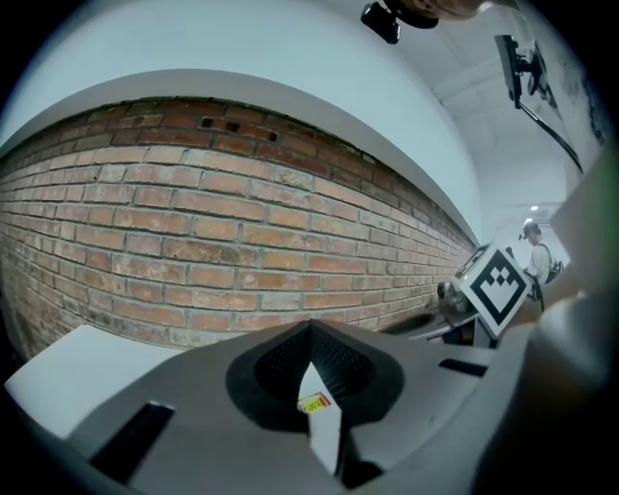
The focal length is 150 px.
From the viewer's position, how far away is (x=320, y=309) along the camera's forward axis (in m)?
0.443

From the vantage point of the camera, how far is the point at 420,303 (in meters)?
0.733

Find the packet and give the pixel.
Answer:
(315, 402)

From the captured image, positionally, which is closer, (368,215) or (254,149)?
(254,149)

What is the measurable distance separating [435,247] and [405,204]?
46.2 cm

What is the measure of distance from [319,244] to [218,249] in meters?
0.276

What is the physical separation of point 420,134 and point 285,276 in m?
0.836

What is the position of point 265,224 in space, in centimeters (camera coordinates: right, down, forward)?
(-11.2, -6.2, 36.9)

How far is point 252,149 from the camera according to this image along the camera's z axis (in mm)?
342

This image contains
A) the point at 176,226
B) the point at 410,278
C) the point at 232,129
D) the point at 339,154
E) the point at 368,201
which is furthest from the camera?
the point at 410,278

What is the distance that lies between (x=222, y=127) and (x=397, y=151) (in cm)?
55.2

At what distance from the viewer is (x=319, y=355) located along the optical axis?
3.55 inches

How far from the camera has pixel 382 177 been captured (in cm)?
54.5

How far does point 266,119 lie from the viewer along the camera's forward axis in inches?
13.70

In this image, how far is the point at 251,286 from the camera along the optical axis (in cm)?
35.9

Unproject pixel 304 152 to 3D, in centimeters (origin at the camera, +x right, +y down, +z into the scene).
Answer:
(-1.4, -29.7, 40.3)

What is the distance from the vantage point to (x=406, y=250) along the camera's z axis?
630 mm

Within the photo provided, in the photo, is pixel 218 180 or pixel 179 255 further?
pixel 218 180
